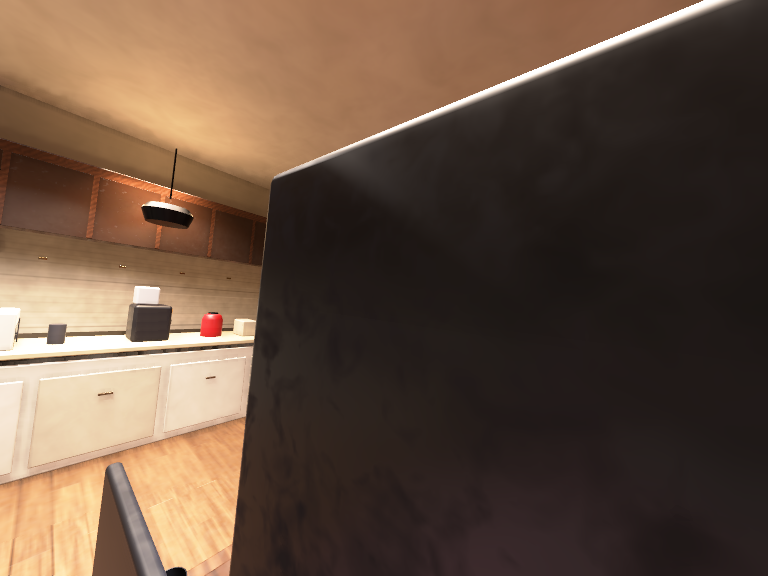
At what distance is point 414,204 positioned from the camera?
0.514ft

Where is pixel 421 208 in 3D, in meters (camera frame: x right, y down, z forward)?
(0.021, -0.045, 0.154)

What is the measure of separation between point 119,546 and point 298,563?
36.9 centimetres

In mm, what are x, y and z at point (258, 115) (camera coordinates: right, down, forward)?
(-1195, -1642, 2592)

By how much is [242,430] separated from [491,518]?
11.757ft

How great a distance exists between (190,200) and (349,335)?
4.027 m

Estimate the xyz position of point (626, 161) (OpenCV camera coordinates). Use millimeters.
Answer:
(89, -46, 100)

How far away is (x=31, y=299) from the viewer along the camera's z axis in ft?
8.609

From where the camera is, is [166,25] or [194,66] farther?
[194,66]

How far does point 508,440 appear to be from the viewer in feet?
0.381

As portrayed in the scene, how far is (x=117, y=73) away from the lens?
2.212 meters

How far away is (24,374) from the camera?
199.9 cm

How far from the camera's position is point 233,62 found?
2002 mm

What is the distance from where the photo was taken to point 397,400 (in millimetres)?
153

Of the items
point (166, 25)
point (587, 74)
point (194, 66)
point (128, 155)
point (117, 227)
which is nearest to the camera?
point (587, 74)

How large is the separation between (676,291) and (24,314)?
14.209ft

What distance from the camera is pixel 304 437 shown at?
0.200 m

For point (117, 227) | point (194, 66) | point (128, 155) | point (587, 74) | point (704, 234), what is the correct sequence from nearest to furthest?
point (704, 234) → point (587, 74) → point (194, 66) → point (117, 227) → point (128, 155)

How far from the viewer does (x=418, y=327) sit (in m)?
0.148

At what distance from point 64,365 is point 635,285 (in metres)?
3.374

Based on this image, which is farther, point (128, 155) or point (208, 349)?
point (128, 155)

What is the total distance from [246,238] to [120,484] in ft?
12.603
